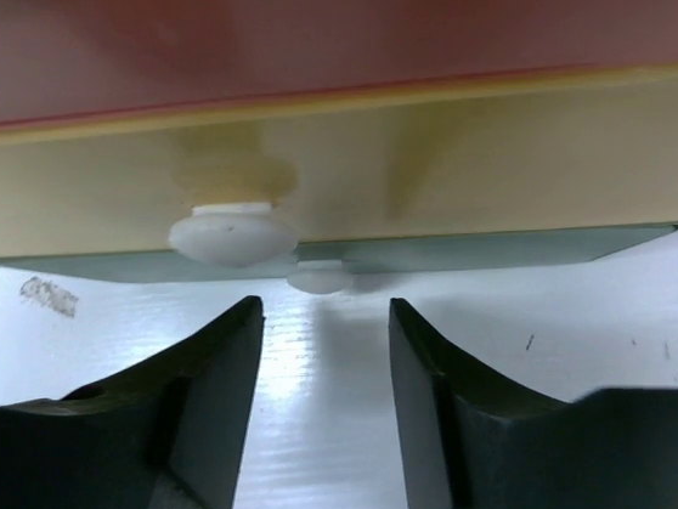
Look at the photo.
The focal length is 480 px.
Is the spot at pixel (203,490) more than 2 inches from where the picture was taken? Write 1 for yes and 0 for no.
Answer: 1
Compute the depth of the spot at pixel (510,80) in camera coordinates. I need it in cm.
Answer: 6 centimetres
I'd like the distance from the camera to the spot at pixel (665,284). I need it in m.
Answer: 0.17 metres
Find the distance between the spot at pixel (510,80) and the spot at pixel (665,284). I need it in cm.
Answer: 15 centimetres
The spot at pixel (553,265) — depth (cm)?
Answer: 18 centimetres
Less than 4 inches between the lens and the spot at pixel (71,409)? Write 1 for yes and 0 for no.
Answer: 1
